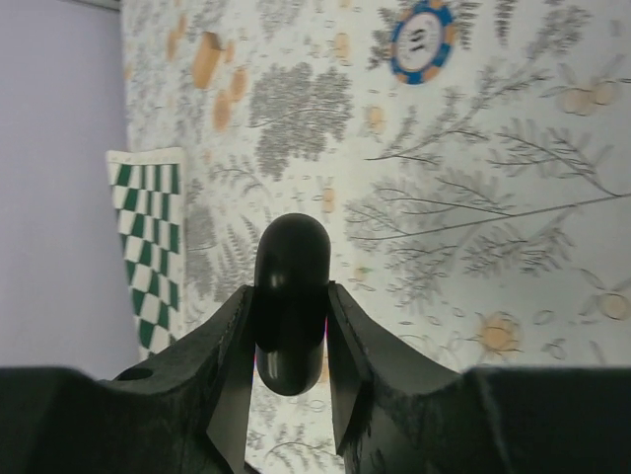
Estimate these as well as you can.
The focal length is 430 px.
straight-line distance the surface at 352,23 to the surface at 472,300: 17.6 cm
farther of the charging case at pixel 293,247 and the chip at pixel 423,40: the chip
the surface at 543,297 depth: 17.5 cm
